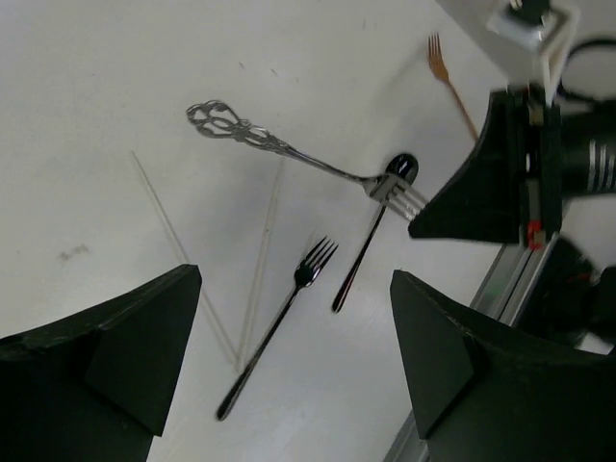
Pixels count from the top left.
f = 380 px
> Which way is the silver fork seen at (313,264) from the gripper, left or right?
right
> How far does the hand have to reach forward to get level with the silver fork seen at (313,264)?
about 156 millimetres
